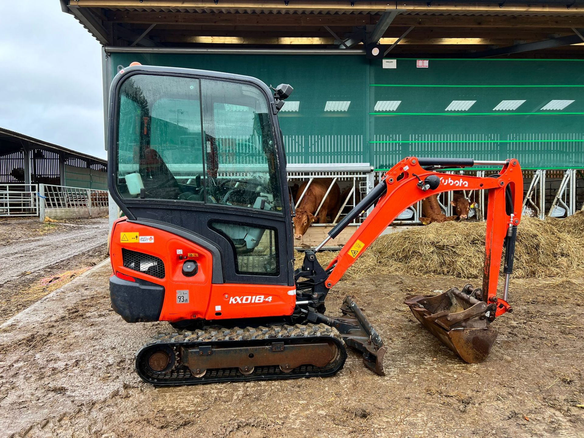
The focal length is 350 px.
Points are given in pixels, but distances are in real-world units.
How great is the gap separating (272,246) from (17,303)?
4.85 meters

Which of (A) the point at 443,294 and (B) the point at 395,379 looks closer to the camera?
(B) the point at 395,379

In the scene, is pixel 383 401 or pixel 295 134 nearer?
pixel 383 401

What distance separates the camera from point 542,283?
5.84m

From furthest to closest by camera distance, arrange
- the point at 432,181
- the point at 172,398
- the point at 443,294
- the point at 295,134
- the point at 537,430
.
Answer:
the point at 295,134 > the point at 443,294 > the point at 432,181 > the point at 172,398 > the point at 537,430

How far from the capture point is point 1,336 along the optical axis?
13.1ft

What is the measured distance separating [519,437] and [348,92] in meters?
7.32

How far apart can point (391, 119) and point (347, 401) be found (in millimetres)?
6934

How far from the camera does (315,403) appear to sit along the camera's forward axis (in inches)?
104

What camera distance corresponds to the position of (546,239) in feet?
21.9

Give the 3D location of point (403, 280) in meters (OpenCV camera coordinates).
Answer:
(1.98, 1.10, 6.18)

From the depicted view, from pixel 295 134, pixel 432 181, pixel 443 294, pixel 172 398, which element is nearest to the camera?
pixel 172 398

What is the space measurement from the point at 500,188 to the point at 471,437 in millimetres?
2314

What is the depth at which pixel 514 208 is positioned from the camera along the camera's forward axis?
11.6ft

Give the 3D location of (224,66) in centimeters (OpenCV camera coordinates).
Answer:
(-155, -353, 802)

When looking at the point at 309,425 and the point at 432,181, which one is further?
the point at 432,181

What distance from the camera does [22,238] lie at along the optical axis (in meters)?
12.0

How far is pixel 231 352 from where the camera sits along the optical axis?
286 centimetres

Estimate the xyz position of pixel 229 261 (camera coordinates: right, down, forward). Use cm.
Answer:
(-51, 35, 286)

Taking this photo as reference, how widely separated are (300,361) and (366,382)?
57 cm

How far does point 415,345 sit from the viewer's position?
3.61m

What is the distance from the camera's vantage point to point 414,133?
27.0 ft

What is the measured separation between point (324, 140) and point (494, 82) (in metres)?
4.44
